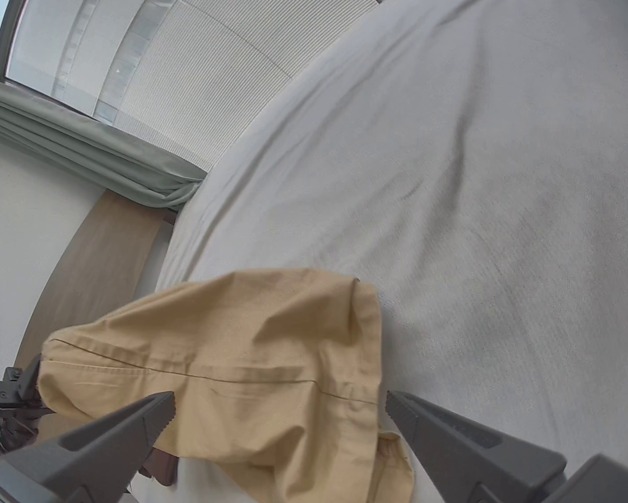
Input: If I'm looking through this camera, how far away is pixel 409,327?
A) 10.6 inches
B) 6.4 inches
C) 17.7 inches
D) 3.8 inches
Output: B
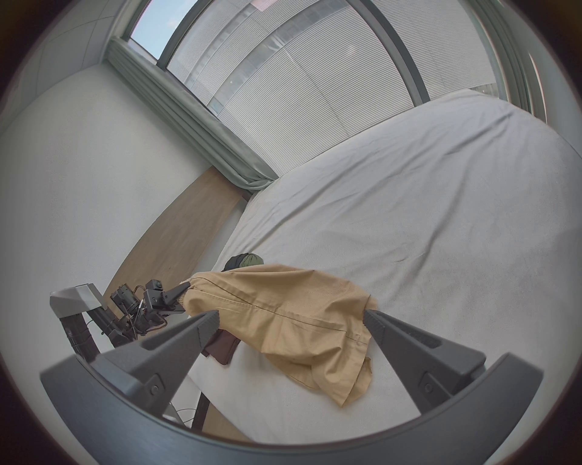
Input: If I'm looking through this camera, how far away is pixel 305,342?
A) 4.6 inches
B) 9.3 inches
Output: B
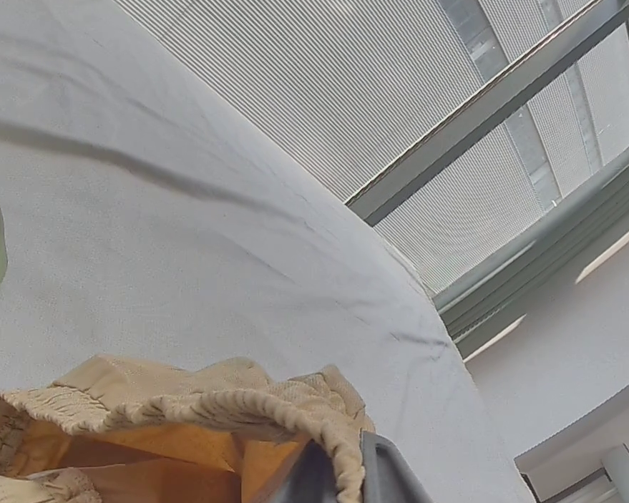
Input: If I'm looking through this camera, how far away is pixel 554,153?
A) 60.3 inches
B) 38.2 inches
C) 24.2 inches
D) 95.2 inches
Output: A
